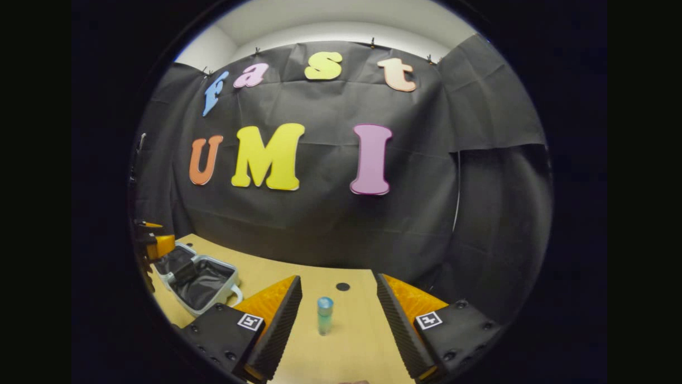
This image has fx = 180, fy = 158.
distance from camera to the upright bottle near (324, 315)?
Roughly 314 millimeters.
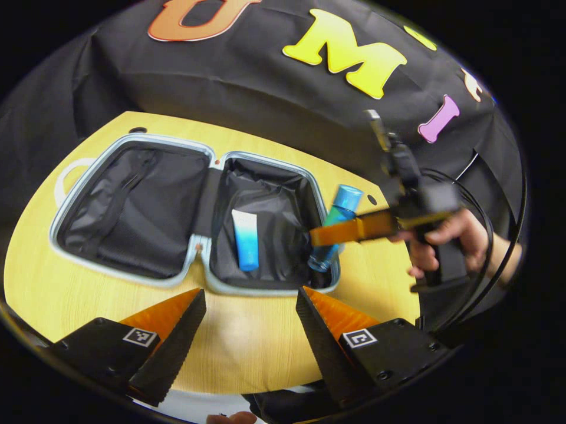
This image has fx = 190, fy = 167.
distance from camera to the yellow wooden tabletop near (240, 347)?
Roughly 202 millimeters.
